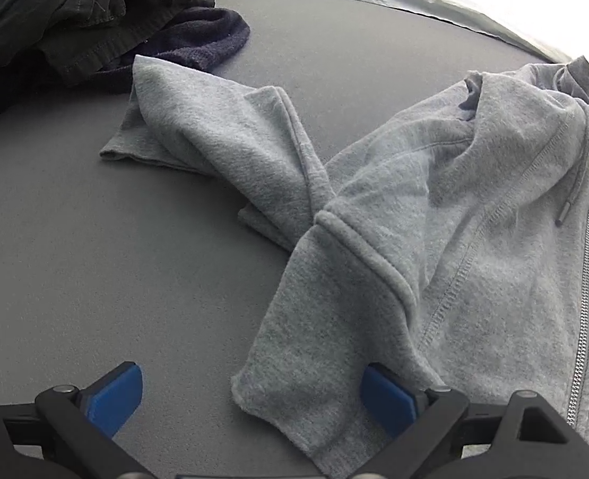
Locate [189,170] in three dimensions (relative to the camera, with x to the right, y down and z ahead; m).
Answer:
(-0.070, -0.048, 0.259)

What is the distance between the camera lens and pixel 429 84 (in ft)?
1.149

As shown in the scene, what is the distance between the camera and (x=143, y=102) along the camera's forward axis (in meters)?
0.250

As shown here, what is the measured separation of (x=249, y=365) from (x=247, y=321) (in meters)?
0.039

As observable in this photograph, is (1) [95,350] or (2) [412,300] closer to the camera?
(2) [412,300]

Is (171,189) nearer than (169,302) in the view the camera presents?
No

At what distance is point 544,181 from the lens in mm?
224

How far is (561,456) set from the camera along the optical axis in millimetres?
57

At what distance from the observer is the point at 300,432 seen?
0.524 feet

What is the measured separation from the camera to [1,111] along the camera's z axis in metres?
0.320

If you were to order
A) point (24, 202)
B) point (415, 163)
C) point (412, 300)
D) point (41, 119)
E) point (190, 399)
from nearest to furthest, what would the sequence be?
point (412, 300), point (190, 399), point (415, 163), point (24, 202), point (41, 119)

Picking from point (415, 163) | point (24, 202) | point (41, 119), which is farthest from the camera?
point (41, 119)

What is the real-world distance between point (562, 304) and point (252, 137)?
0.209m

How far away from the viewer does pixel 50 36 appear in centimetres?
25.4

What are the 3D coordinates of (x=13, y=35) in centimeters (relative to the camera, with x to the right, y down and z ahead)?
(-22.4, -17.7, 23.4)

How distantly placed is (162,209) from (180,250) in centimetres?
3.7

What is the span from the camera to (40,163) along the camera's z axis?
0.897 feet

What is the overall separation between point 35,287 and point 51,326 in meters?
0.033

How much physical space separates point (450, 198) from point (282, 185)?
97 mm

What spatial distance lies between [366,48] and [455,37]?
146mm

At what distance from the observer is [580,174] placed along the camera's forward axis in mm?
233

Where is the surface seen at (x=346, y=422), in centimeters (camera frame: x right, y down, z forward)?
(2.4, 7.9, 15.9)

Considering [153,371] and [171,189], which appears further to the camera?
[171,189]
